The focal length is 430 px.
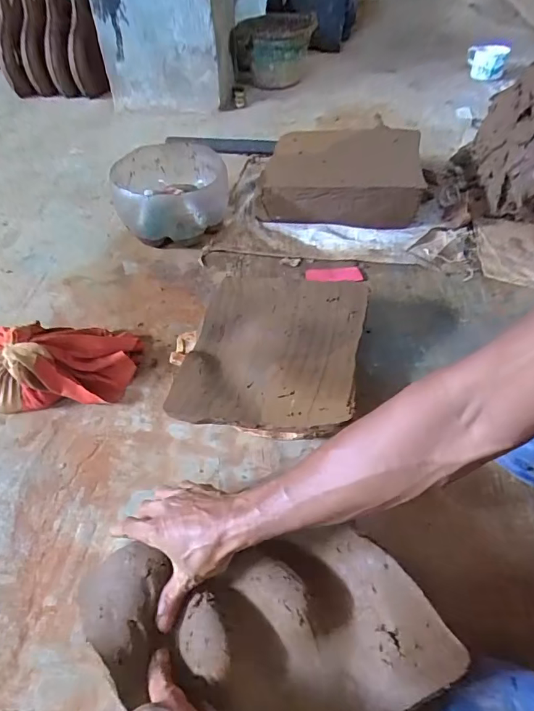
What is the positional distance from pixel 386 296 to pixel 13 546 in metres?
0.711

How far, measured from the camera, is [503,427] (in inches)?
12.86

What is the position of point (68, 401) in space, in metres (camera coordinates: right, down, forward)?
(-0.315, 0.074, 0.657)

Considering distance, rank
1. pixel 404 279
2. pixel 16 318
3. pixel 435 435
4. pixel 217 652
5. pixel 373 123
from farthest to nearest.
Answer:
1. pixel 373 123
2. pixel 404 279
3. pixel 16 318
4. pixel 217 652
5. pixel 435 435

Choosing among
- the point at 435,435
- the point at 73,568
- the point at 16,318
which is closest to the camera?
the point at 435,435

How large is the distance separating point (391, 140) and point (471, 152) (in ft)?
0.677

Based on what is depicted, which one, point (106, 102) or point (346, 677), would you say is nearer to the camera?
point (346, 677)

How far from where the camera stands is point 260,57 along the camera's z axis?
146.3 centimetres

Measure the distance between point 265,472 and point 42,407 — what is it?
1.187 feet

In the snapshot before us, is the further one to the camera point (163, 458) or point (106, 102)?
point (106, 102)

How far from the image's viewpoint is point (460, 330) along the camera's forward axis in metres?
0.766

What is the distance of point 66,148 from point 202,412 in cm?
118.8

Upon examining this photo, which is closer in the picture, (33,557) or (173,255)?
(33,557)

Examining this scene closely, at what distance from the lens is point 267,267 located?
0.896m

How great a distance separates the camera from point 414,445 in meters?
0.355

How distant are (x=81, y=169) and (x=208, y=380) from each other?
3.029 feet

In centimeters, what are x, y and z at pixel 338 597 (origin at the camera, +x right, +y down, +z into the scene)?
(7.4, 25.5, 44.2)

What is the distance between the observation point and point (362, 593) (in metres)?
0.437

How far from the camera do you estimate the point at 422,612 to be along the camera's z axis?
0.406 meters

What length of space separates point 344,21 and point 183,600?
199.8 centimetres

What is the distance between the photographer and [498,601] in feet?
1.645

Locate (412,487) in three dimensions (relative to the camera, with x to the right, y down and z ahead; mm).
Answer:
(119, 110, 361)

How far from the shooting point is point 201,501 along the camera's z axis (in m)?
0.451
